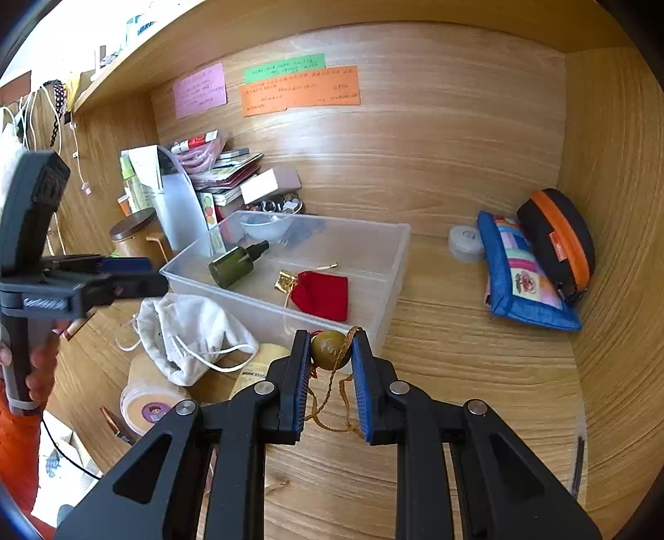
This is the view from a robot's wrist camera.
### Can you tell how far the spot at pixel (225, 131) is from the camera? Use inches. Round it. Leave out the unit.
16

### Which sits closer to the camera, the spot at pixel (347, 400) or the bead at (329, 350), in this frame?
bead at (329, 350)

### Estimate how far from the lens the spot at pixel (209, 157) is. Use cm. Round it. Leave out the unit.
35

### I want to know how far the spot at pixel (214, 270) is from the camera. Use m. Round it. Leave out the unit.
0.31

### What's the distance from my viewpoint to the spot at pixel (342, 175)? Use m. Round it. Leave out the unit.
0.39

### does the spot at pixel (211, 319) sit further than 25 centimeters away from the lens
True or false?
false

